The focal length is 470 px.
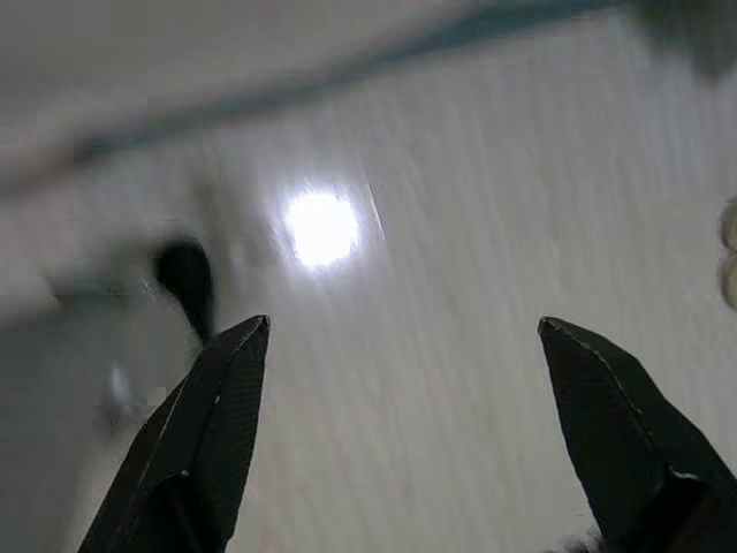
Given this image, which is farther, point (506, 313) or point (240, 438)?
point (506, 313)

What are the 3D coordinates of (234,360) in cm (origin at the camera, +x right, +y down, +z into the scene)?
(-2.5, 1.7, 8.8)

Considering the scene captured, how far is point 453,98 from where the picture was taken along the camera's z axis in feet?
2.088

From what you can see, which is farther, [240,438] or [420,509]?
[420,509]

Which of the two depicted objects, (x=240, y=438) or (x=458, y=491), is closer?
(x=240, y=438)

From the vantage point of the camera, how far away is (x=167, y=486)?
65mm

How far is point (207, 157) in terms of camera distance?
23.33 inches

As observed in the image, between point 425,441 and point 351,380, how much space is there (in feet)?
0.474

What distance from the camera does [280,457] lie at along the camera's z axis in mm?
639

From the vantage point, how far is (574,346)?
98mm

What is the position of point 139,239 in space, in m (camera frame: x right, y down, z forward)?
(-0.286, -0.039, 0.584)

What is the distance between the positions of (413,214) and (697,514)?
0.594 metres

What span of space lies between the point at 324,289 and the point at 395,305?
10.2 cm

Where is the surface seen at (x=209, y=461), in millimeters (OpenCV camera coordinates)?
(-24, 29, 71)

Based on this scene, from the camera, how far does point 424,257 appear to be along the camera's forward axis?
0.653 metres

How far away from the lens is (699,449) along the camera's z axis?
0.226 feet

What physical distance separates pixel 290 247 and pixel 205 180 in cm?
13.7

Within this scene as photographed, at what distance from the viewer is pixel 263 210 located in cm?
61.3

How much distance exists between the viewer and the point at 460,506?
0.683m

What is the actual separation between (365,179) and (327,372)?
10.63 inches

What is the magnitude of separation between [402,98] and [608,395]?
0.600 meters
